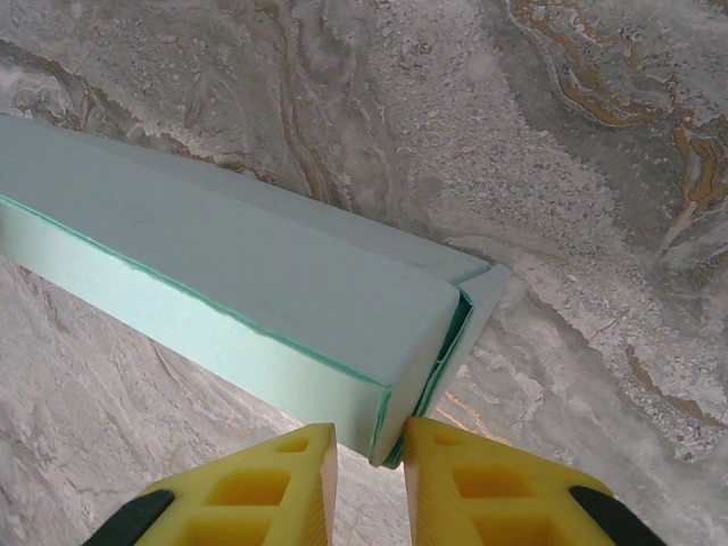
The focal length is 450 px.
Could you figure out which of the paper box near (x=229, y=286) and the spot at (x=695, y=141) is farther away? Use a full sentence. Comparing how far the paper box near (x=229, y=286) and the spot at (x=695, y=141) are from the camera, the farther is the spot at (x=695, y=141).
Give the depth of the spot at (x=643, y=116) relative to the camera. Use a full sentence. Seen from the camera, the spot at (x=643, y=116) lies at a depth of 16.4 centimeters.
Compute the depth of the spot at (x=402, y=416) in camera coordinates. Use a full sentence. In camera coordinates, the spot at (x=402, y=416) has a depth of 9.5 centimeters.
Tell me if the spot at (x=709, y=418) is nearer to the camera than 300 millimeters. yes
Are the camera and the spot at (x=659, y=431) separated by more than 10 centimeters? yes
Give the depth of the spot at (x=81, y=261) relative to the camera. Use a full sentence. The estimated depth of the spot at (x=81, y=261) from the camera is 11.7 centimeters.
